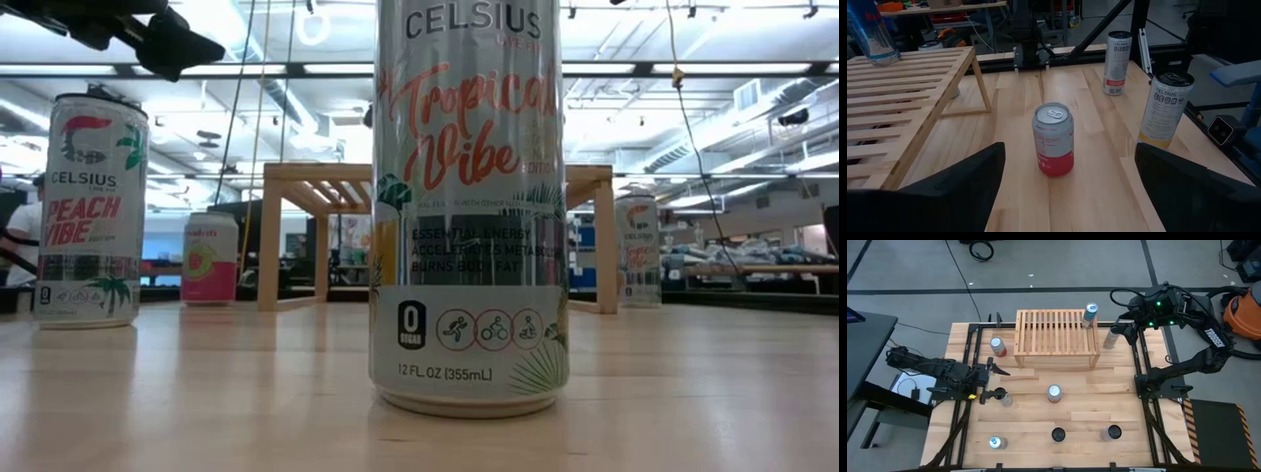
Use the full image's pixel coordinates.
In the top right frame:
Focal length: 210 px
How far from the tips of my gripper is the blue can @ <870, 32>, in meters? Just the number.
0.450

